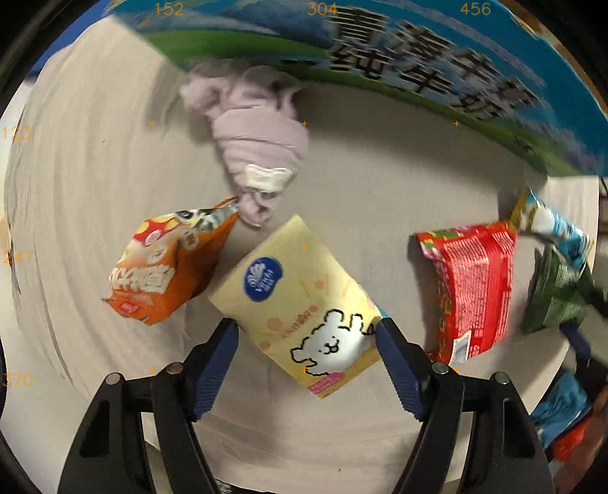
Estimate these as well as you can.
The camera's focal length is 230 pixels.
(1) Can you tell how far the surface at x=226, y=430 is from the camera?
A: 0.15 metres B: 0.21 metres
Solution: A
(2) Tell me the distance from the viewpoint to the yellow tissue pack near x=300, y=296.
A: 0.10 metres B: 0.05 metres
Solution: A
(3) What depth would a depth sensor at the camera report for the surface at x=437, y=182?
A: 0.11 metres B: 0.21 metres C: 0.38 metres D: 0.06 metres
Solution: A
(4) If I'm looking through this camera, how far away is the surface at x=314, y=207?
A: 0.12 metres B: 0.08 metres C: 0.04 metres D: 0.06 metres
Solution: A
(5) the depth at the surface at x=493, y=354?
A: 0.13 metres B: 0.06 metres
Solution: A
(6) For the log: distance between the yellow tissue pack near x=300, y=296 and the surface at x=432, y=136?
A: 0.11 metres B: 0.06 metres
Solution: A
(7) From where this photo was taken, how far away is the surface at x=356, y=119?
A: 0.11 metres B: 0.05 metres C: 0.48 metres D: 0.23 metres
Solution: A
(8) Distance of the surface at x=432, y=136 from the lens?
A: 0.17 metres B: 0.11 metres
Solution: B
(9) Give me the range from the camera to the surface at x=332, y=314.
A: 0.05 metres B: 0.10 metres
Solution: B
